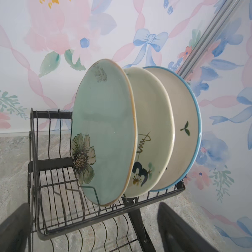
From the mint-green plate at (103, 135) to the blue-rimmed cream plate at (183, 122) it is 112 mm.
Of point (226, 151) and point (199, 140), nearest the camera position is point (199, 140).
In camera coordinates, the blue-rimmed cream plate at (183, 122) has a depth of 216 mm.
